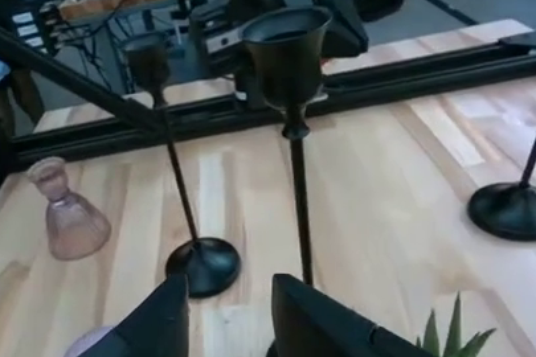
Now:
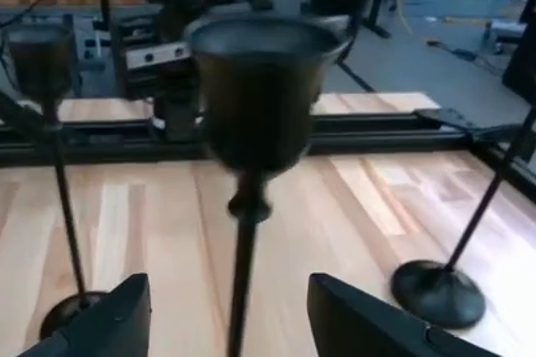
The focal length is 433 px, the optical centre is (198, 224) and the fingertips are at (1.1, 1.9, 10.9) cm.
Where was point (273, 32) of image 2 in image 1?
[290, 19]
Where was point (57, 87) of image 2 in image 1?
[160, 79]
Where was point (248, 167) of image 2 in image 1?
[288, 104]
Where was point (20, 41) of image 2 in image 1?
[133, 49]
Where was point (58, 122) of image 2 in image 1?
[166, 105]
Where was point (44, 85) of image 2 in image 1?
[151, 79]
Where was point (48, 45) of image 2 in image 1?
[152, 48]
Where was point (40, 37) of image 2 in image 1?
[146, 43]
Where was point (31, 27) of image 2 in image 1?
[142, 39]
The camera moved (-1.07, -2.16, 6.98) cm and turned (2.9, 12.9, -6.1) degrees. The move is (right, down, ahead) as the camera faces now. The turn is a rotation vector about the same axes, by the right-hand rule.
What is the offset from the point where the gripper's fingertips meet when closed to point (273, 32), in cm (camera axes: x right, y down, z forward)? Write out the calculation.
In image 1: (290, 19)
Lens distortion: small
Corrected for the turn = (290, 19) rotated by (-2.9, -12.9, 6.1) degrees = (209, 56)
Parallax in x = 209 - 273 = -64 px
Pixels from centre = 209 - 198 = 11 px
Depth = (focal length * move right - pixels from centre * move ahead) / parallax = (433 * (-1.07) - 11 * 6.98) / (-64) = (-463.31 - 76.78) / (-64) = -540.09 / (-64) = 8.4 cm
Right of the camera = (x - centre x) * depth / focal length = (273 - 198) * 8.4 / 433 = 1.5 cm
Down from the camera = (y - centre y) * depth / focal length = (32 - 224) * 8.4 / 433 = -3.7 cm
Offset = (right, down, depth) - fingertips = (1.5, -3.7, 8.4) - (1.1, 1.9, 10.9) = (0.4, -5.6, -2.5) cm
Between the fingers? no
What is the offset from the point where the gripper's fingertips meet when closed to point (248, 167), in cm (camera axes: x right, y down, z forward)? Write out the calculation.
In image 1: (288, 104)
Lens distortion: small
Corrected for the turn = (288, 104) rotated by (-2.9, -12.9, 6.1) degrees = (200, 135)
Parallax in x = 200 - 248 = -48 px
Pixels from centre = 200 - 198 = 2 px
Depth = (focal length * move right - pixels from centre * move ahead) / parallax = (433 * (-1.07) - 2 * 6.98) / (-48) = (-463.31 - 13.96) / (-48) = -477.27 / (-48) = 9.9 cm
Right of the camera = (x - centre x) * depth / focal length = (248 - 198) * 9.9 / 433 = 1.1 cm
Down from the camera = (y - centre y) * depth / focal length = (167 - 224) * 9.9 / 433 = -1.3 cm
Offset = (right, down, depth) - fingertips = (1.1, -1.3, 9.9) - (1.1, 1.9, 10.9) = (0.0, -3.2, -1.0) cm
Between the fingers? no
